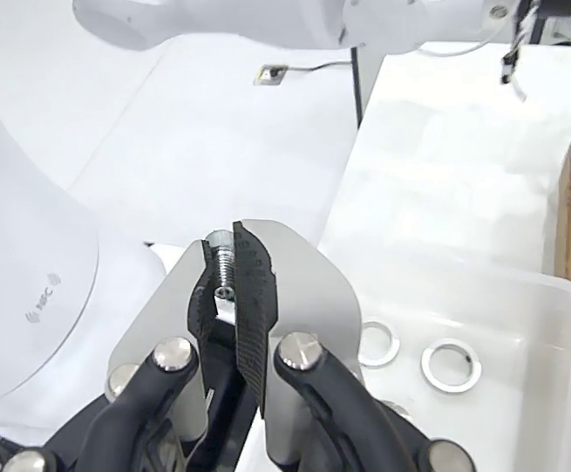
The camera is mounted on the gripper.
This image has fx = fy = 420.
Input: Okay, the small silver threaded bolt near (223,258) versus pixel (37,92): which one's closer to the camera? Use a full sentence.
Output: Of the small silver threaded bolt near (223,258) and pixel (37,92), nearest the camera position is the small silver threaded bolt near (223,258).
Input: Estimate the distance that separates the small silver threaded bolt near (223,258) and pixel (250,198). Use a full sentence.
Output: Measured point to point, the small silver threaded bolt near (223,258) and pixel (250,198) are 125.4 centimetres apart.
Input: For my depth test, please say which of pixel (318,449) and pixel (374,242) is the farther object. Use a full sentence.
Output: Between pixel (318,449) and pixel (374,242), the one lying at greater depth is pixel (374,242).
